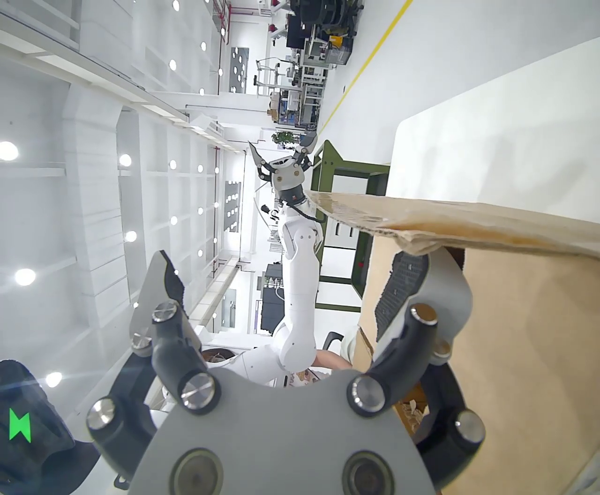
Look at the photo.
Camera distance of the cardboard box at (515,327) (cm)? 12
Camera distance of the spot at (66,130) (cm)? 361
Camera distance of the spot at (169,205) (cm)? 588
